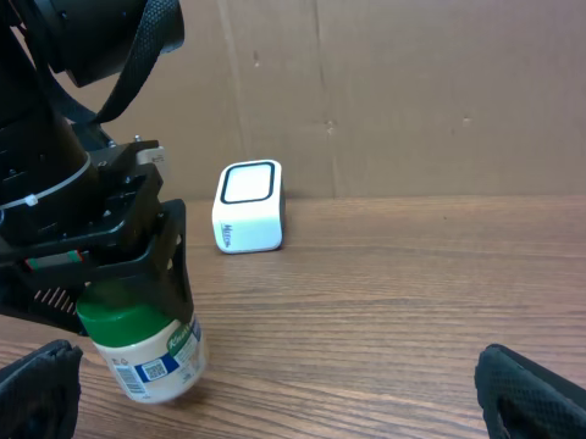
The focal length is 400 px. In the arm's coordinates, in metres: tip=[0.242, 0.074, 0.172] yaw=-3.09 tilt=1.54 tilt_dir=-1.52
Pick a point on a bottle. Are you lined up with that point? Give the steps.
Bottle: pixel (149, 345)
Going straight down, the gripper lands: below the picture
Offset right in the picture ≈ -0.101 m
Offset up in the picture ≈ 0.116 m
Picture right, in the arm's axes = (cos(yaw), sin(yaw)) = (cos(-3.09), sin(-3.09)) = (-0.999, -0.052)
Picture up, in the arm's axes = (-sin(yaw), cos(yaw)) = (0.052, -0.999)
Move = offset right · picture right + offset up · picture up = -0.101 · (-0.999, -0.052) + 0.116 · (0.052, -0.999) = (0.107, -0.111) m
New position = tip + move = (0.242, 0.074) + (0.107, -0.111) = (0.349, -0.037) m
Length of the move = √(0.107² + (-0.111)²) = 0.154 m
Lined up (within 0.02 m)? 0.154 ≥ 0.02, so no
